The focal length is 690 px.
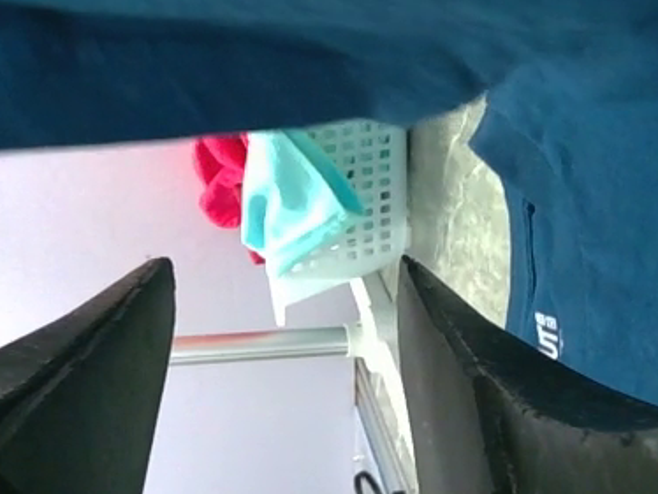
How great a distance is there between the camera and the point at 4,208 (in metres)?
0.685

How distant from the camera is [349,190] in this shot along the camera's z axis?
0.437 metres

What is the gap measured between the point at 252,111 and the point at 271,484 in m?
0.796

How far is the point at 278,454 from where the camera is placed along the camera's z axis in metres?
0.871

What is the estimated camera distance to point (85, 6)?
0.463ft

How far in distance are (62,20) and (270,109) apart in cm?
5.1

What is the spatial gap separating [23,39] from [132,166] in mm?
559

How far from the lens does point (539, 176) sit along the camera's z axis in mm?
285

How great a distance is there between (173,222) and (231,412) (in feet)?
0.829

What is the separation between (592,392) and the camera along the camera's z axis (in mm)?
81

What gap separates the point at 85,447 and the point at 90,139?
81mm

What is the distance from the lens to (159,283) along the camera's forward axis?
0.132 meters

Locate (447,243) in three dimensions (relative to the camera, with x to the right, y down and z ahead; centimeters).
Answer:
(7.4, -0.3, 43.7)

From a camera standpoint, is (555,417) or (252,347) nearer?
(555,417)

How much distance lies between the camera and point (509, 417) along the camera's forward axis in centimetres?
7.0

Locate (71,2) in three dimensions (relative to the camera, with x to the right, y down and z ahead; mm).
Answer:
(-54, -52, 140)

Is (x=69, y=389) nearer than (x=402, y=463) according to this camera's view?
Yes

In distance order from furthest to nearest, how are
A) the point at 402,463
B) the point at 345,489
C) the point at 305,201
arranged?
the point at 345,489 > the point at 402,463 > the point at 305,201

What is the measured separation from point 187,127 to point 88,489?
0.291 ft

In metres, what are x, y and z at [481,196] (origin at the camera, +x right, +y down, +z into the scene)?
(0.081, -0.028, 0.372)

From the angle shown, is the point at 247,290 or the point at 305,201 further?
the point at 247,290

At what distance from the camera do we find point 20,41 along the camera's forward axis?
0.478ft

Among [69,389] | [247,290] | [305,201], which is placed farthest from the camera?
[247,290]
